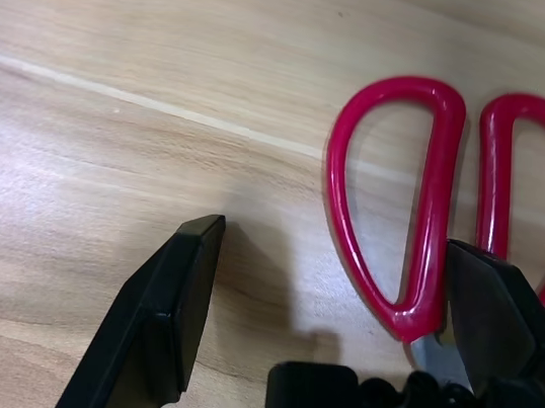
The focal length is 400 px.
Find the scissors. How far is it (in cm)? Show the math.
Position in the image: (413, 320)
Edges: (394, 77), (397, 337)
Size in the image = sqrt((397 - 394)^2 + (337 - 77)^2) = 260 px
Physical size: about 8.2 cm
Depth = focal length * physical size / size in the image = 400 * 8.2 / 260 = 12.6 cm
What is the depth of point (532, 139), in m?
0.134
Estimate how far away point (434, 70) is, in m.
0.134
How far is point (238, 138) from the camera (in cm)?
12.8
